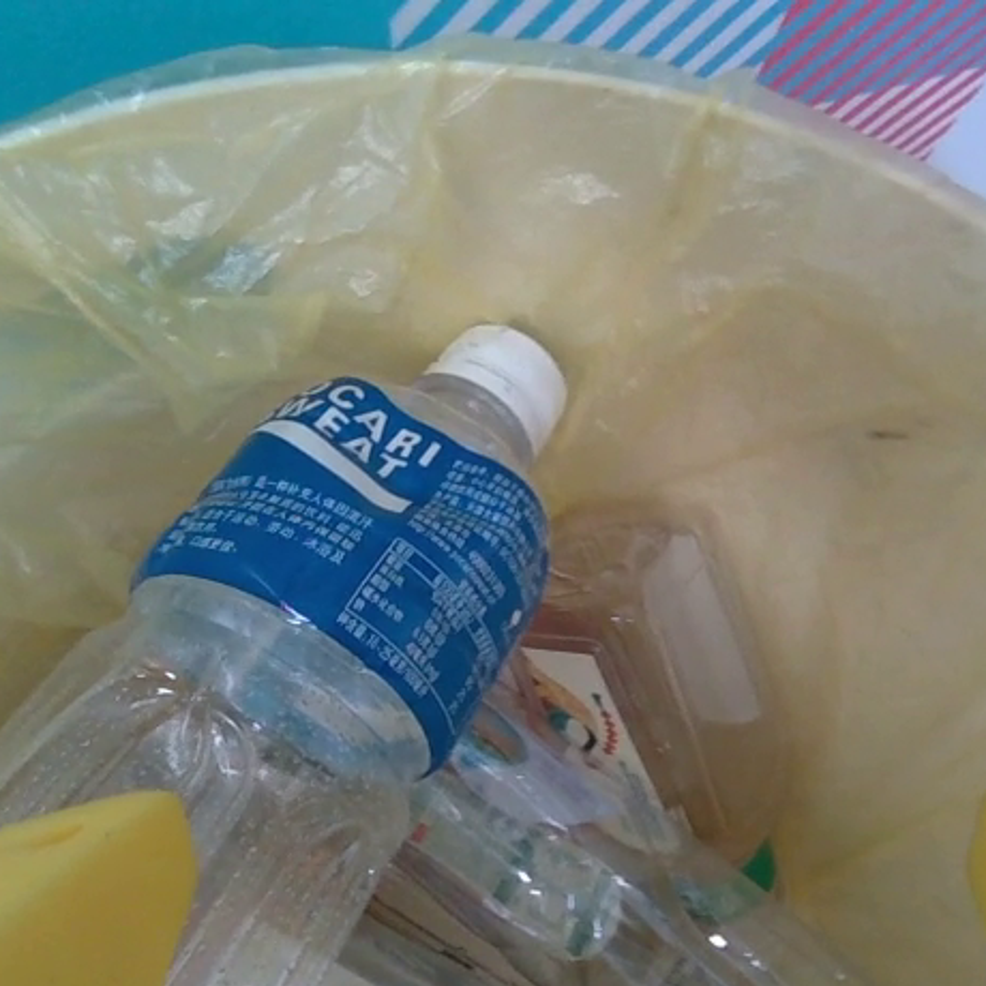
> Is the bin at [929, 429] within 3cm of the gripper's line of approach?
nope
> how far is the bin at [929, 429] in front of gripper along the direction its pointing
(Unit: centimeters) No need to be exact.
9cm
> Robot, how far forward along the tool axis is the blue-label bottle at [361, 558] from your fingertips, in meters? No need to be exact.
0.04m
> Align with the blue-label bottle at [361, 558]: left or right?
left
